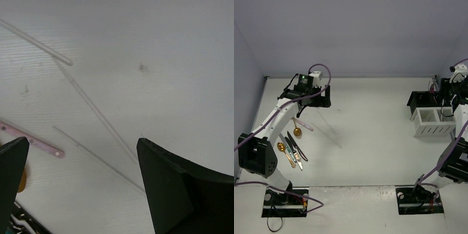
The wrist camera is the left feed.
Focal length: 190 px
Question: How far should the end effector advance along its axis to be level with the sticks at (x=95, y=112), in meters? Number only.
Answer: 0.129

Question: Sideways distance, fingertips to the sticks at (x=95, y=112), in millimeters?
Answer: right by 16

